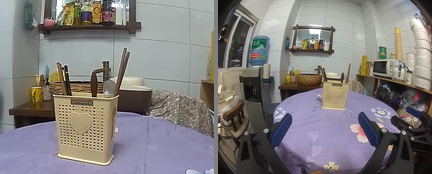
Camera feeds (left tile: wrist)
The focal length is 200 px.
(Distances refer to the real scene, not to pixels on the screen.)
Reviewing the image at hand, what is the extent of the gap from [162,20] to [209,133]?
35.58 inches

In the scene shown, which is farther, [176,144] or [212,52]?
[212,52]

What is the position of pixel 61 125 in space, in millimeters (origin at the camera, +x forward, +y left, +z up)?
(442, 106, -88)

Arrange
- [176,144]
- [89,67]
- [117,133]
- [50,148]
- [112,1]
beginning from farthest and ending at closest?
[89,67]
[112,1]
[117,133]
[176,144]
[50,148]

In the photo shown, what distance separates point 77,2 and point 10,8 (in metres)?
0.51

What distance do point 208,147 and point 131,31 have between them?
109.7 cm

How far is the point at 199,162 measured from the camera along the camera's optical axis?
426mm

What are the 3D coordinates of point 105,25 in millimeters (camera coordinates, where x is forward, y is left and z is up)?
(1370, 4, 446)

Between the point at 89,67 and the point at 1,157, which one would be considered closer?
the point at 1,157

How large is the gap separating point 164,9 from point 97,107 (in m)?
1.29

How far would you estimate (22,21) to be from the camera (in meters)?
1.21

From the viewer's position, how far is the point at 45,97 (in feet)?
4.52

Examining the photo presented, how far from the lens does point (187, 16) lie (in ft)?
4.62

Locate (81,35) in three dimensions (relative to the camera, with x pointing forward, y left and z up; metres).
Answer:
(1.482, 0.193, 0.407)

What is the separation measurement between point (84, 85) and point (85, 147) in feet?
2.17

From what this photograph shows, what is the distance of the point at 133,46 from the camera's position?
1.46 m

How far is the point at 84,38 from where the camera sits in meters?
1.48

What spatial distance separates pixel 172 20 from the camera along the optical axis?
1422 millimetres

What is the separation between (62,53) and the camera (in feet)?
4.92

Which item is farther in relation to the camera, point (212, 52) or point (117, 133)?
point (212, 52)

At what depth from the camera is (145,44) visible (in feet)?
4.77

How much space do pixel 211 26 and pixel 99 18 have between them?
0.89 metres

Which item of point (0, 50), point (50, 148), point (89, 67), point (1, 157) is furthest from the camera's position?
point (89, 67)
